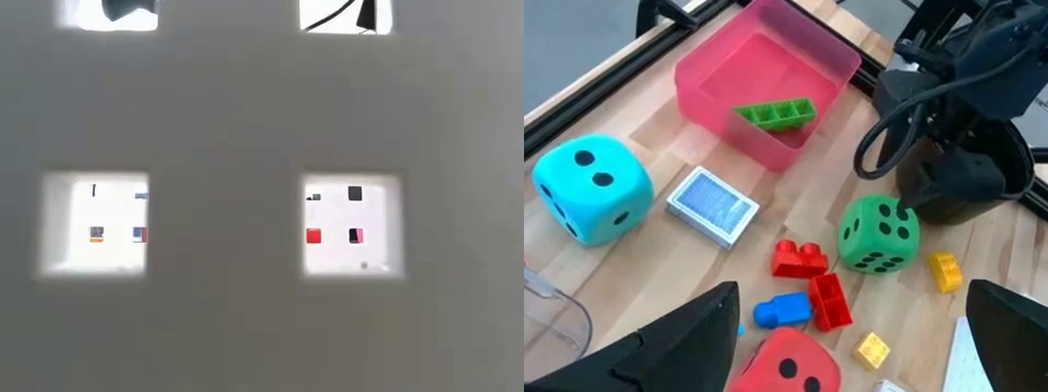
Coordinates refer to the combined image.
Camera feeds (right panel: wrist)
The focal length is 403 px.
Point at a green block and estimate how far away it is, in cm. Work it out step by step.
Position in the image: (774, 114)
Edge pixels: (773, 102), (778, 131)
Span in the image = √((778 - 773)² + (131 - 102)²) = 29 px
Actual span ≈ 4.0 cm
Distance = focal length × actual span / span in the image = 403 × 4.0 / 29 = 55.6 cm
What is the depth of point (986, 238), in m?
0.669
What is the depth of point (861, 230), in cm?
48.6
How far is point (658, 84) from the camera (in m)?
0.543
